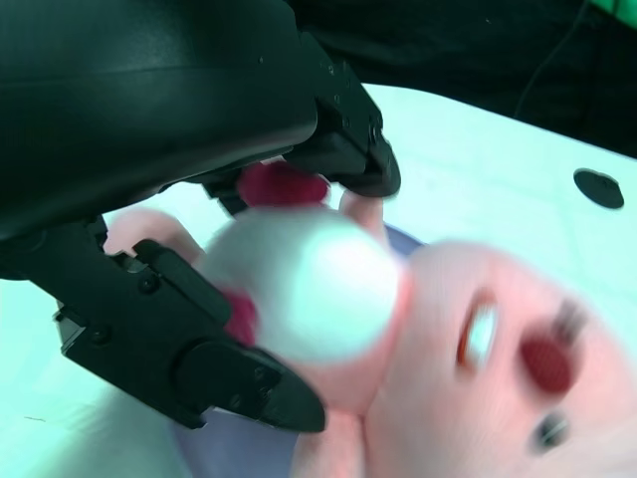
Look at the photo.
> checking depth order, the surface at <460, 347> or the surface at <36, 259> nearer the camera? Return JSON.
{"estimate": "surface at <36, 259>"}
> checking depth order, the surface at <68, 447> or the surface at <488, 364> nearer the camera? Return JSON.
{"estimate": "surface at <488, 364>"}
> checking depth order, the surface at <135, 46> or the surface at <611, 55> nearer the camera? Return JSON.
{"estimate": "surface at <135, 46>"}
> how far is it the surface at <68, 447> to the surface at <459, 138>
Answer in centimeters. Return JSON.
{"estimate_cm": 39.8}
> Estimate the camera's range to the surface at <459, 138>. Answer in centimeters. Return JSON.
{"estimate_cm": 40.7}
